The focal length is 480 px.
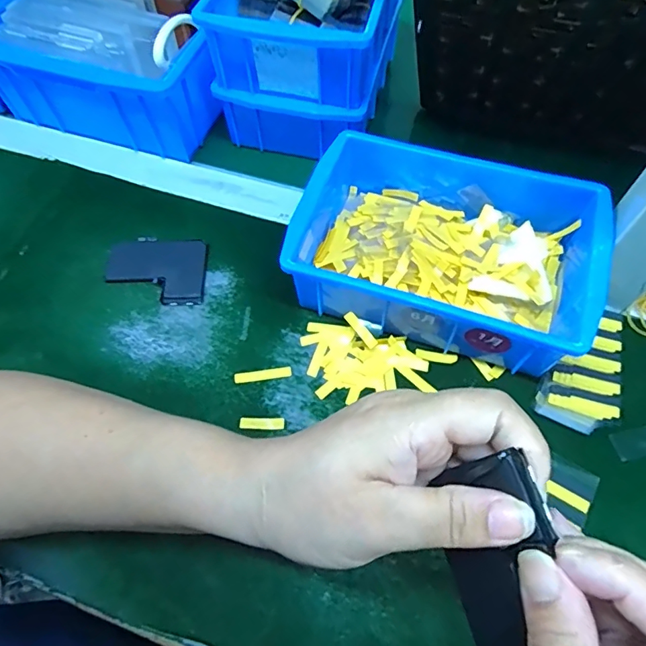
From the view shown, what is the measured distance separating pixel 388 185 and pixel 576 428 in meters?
0.23

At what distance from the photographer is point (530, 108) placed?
16.75 inches

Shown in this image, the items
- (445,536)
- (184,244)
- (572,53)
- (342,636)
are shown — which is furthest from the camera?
(184,244)

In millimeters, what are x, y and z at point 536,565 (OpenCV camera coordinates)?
(70, 79, 156)

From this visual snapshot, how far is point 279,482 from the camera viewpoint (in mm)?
175

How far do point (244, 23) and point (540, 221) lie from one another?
10.25 inches

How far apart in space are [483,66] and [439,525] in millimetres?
356

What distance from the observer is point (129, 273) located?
0.38 metres

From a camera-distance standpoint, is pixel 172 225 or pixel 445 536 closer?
pixel 445 536

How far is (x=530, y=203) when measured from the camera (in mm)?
355

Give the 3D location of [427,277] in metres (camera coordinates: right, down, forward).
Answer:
(0.075, -0.033, 0.345)

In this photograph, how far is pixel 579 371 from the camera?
0.32 m

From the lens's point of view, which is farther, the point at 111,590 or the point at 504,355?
the point at 504,355

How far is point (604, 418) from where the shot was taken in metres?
0.31

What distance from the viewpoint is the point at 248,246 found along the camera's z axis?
396 millimetres

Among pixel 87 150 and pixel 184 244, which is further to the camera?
pixel 87 150

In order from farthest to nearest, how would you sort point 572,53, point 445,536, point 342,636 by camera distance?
point 572,53 → point 342,636 → point 445,536

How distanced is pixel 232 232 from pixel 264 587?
0.868ft

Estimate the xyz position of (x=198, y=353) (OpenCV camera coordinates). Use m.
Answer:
(-0.091, 0.022, 0.349)

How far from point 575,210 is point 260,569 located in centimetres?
32.1

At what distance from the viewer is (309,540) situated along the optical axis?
16.4 cm

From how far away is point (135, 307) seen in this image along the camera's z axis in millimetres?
369
